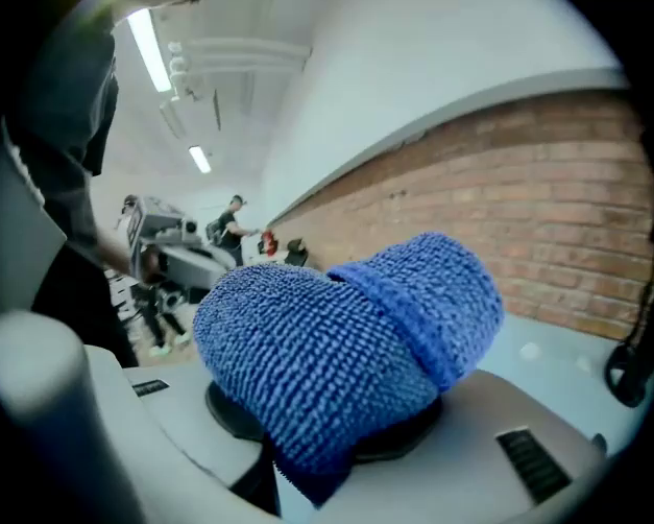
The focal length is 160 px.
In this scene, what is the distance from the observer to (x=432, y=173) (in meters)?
0.530

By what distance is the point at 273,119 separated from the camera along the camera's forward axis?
2302mm

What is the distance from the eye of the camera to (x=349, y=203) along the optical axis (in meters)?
1.075

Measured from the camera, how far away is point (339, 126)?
0.796m

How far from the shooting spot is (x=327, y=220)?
4.663ft

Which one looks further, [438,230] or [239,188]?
[239,188]

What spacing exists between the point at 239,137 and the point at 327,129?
123.66 inches

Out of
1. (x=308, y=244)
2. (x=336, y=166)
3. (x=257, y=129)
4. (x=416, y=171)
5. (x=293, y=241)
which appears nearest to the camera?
(x=416, y=171)

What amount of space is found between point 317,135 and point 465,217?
1184 mm

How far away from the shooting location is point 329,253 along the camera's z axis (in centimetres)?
146.7

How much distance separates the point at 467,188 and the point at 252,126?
12.419 feet

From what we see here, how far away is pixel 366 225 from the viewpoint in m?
0.961

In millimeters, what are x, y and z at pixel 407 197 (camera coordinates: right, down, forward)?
(381, -303, 668)

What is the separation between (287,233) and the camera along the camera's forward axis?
9.222ft

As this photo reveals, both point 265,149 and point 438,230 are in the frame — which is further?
point 265,149

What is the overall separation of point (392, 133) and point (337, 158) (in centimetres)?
43.8

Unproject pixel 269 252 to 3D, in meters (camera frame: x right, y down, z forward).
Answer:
(-0.881, -0.151, 2.335)

